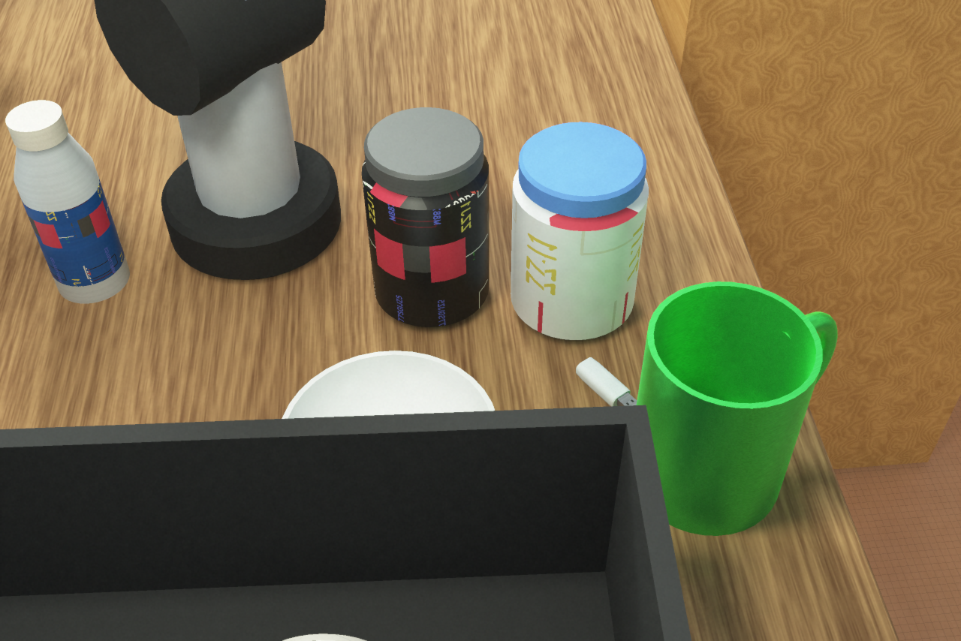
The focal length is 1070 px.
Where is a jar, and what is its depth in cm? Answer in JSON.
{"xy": [577, 230], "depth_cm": 57.4}
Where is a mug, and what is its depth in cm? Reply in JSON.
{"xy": [736, 363], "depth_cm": 56.5}
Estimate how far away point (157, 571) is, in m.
0.514
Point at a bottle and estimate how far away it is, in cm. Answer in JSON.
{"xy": [66, 205], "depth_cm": 61.4}
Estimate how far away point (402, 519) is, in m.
0.490
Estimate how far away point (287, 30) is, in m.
0.597
